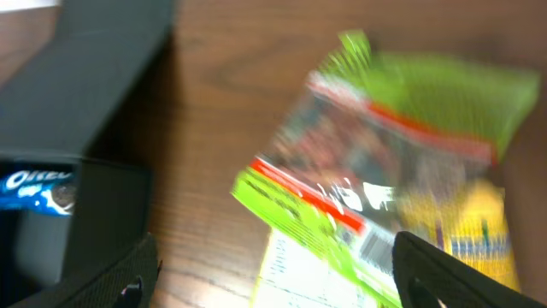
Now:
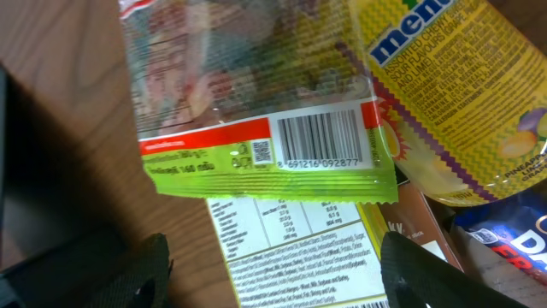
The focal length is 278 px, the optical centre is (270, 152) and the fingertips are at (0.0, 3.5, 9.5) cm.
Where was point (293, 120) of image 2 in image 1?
[381, 236]
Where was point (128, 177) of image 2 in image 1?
[199, 156]
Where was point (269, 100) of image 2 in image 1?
[374, 214]
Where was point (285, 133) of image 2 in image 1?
[370, 238]
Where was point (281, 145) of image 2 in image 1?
[361, 242]
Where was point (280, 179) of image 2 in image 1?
[343, 257]
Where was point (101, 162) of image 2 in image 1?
[188, 131]
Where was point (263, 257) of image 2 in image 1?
[291, 294]
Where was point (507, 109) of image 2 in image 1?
out of view
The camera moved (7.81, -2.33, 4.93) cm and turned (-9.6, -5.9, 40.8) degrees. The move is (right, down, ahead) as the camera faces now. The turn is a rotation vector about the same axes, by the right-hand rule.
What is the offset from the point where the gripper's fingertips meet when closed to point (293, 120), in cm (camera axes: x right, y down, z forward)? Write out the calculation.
Same point in image 1: (381, 236)
Lens distortion: small
With the camera's turn undone = (381, 236) rotated by (9.6, 5.9, -40.8) degrees = (426, 88)
Parallax in x = 426 - 293 = 133 px
Pixels from centre = 426 - 270 = 156 px
Depth = (focal length * move right - pixels from centre * move ahead) / parallax = (278 * 7.81 - 156 * 4.93) / 133 = (2171.18 - 769.08) / 133 = 1402.1 / 133 = 10.5 cm
Right of the camera = (x - centre x) * depth / focal length = (293 - 270) * 10.5 / 278 = 0.9 cm
Down from the camera = (y - centre y) * depth / focal length = (120 - 152) * 10.5 / 278 = -1.2 cm
From the fingertips = (right, down, depth) - fingertips = (0.9, -1.2, 10.5) - (0.0, 3.5, 9.5) = (0.9, -4.7, 1.0) cm
Between the fingers? no
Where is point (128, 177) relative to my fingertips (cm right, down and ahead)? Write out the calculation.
Same point in image 1: (199, 156)
Lens distortion: small
With the camera's turn undone = (199, 156) rotated by (9.6, 5.9, -40.8) degrees = (230, 148)
Parallax in x = 230 - 128 = 102 px
Pixels from centre = 230 - 270 = -40 px
Depth = (focal length * move right - pixels from centre * move ahead) / parallax = (278 * 7.81 - (-40) * 4.93) / 102 = (2171.18 - (-197.2)) / 102 = 2368.38 / 102 = 23.2 cm
Right of the camera ≈ -12.0 cm
Down from the camera ≈ 2.1 cm
From the fingertips = (right, down, depth) - fingertips = (-12.0, 2.1, 23.2) - (0.0, 3.5, 9.5) = (-12.0, -1.4, 13.7) cm
Between the fingers? no
